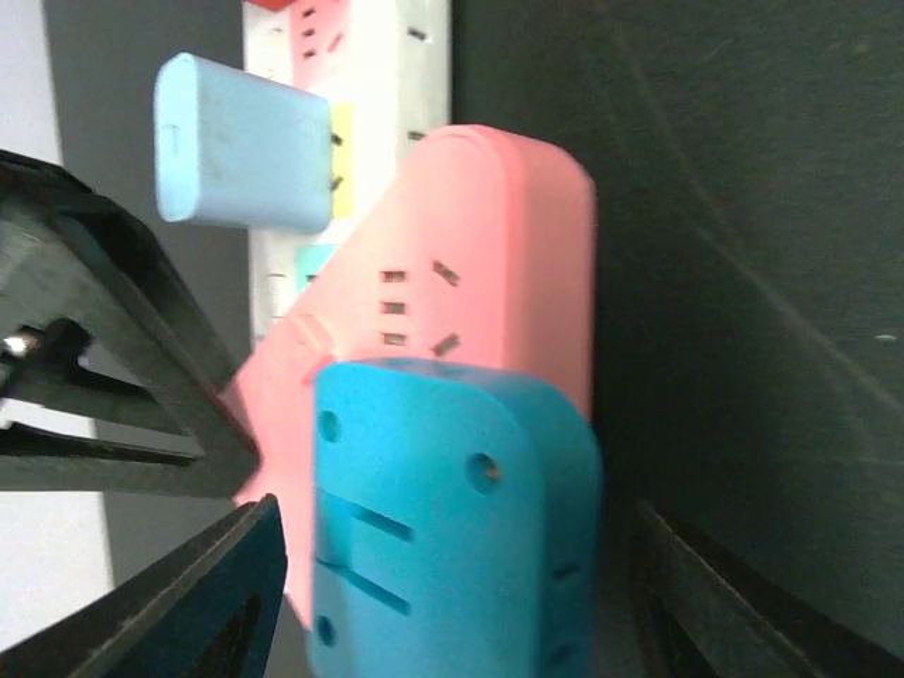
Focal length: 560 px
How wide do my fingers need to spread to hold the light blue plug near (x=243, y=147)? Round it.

2 inches

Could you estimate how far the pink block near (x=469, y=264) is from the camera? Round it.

4 inches

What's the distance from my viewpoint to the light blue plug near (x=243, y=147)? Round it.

6 inches

